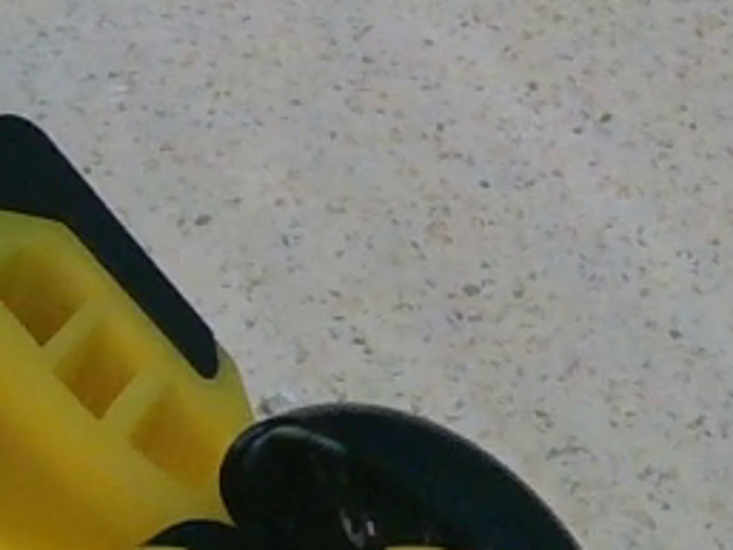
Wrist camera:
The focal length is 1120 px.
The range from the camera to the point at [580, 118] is 38.4 cm.
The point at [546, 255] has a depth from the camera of 35.7 cm.
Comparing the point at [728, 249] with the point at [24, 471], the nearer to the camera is the point at [24, 471].
